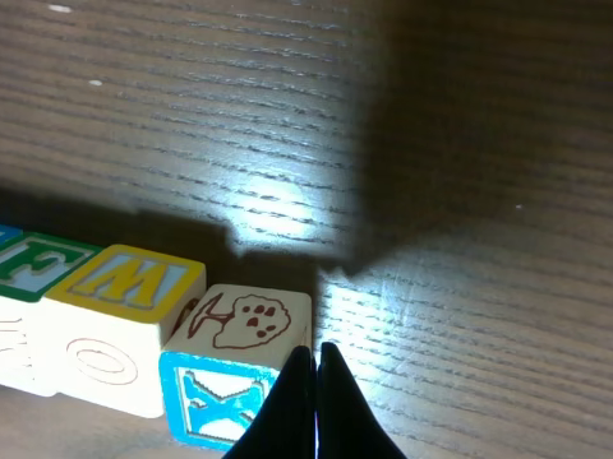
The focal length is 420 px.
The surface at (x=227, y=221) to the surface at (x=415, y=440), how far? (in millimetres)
89 mm
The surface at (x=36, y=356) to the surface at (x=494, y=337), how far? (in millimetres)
119 mm
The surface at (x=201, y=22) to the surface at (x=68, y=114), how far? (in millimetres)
45 mm
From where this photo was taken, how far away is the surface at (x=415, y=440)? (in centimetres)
12.8 cm
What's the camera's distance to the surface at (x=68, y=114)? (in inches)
4.2 in
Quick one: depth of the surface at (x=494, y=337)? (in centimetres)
10.9 cm
